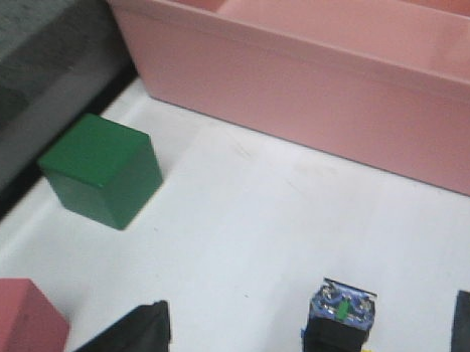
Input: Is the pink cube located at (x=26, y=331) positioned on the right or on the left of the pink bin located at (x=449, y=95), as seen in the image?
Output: Left.
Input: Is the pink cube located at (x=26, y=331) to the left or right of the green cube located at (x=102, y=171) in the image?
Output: Left.
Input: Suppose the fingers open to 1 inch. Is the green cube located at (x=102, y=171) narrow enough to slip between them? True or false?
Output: False.
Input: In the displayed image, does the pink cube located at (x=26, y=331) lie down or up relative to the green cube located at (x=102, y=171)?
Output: Down.
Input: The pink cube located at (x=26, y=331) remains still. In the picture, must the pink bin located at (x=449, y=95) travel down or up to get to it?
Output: Down.
